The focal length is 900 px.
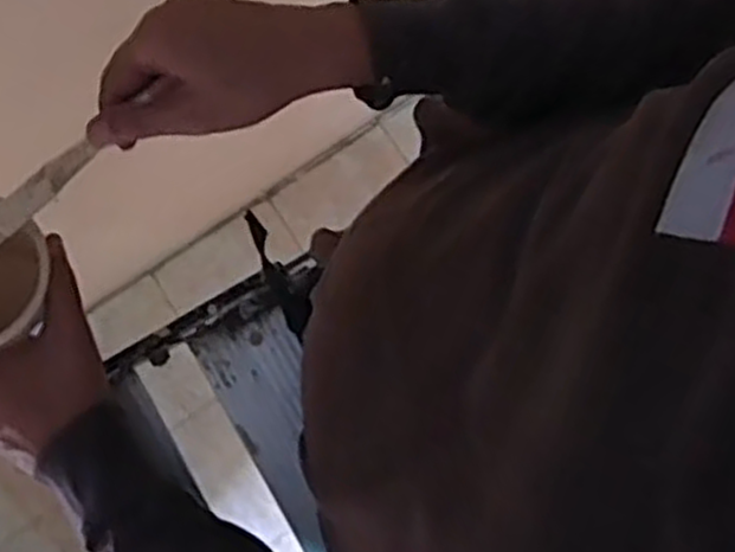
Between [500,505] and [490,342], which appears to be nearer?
[500,505]

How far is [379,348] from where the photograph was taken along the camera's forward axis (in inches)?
16.23

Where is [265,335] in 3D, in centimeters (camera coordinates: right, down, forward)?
(-7.1, 3.7, 61.0)

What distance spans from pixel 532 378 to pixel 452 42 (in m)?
0.21

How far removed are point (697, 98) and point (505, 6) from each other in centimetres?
17.8

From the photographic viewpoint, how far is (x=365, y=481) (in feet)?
1.28

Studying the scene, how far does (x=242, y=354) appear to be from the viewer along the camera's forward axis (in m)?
0.61

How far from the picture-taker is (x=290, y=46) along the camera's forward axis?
1.419 feet

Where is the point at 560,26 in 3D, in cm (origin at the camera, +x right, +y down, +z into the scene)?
(9.6, -12.7, 44.9)

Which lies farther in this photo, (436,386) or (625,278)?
(436,386)

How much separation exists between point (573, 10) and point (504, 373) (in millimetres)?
220

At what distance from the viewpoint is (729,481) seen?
0.757 feet

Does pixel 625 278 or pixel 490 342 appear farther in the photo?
pixel 490 342

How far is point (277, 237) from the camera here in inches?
103.94

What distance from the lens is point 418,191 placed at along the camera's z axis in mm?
449

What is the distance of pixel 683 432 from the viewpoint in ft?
0.80

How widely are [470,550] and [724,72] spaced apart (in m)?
0.17

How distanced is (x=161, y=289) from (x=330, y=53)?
7.049 feet

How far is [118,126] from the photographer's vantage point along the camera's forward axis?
452mm

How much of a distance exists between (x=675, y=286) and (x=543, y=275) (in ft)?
0.20

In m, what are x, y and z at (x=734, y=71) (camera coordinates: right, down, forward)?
(0.118, -0.068, 0.298)
